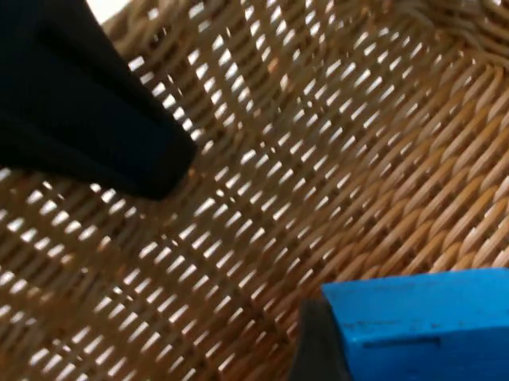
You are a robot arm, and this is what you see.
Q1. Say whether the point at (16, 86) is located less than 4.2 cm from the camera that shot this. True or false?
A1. False

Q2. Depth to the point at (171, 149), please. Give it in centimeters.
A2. 14.0 cm

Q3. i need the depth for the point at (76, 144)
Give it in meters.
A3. 0.112 m

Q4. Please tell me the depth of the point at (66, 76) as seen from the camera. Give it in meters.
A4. 0.111 m

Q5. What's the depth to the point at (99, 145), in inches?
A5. 4.6 in

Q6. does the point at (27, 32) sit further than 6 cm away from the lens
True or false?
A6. True

